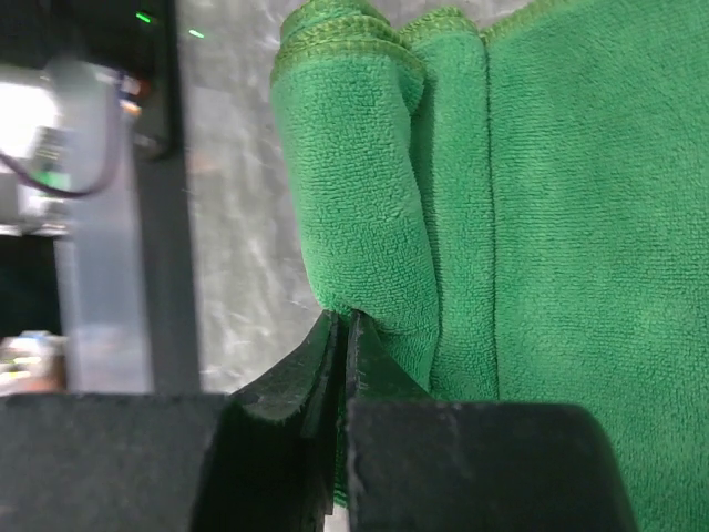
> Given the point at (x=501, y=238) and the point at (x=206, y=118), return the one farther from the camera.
the point at (x=206, y=118)
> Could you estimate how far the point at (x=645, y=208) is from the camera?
about 10.6 cm
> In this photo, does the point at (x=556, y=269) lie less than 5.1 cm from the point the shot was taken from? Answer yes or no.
no
